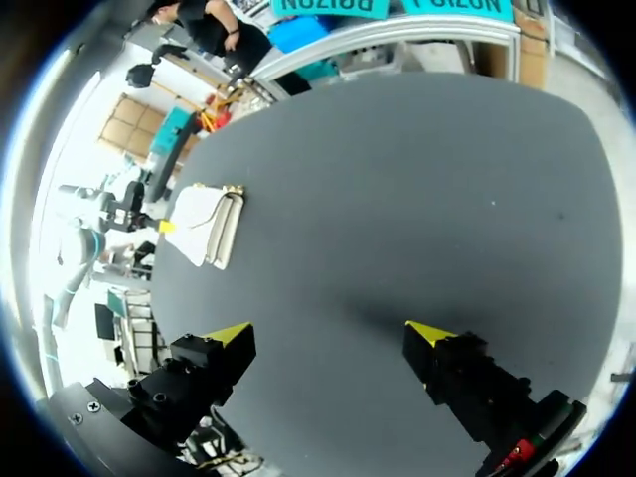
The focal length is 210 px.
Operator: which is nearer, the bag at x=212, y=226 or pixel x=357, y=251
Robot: Pixel x=357, y=251
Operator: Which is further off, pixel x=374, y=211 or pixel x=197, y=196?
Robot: Pixel x=197, y=196
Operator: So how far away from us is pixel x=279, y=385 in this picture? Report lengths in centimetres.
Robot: 23.1 centimetres
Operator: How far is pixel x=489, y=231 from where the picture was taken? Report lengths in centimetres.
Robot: 15.7 centimetres
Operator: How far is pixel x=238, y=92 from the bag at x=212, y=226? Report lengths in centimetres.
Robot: 330.4 centimetres
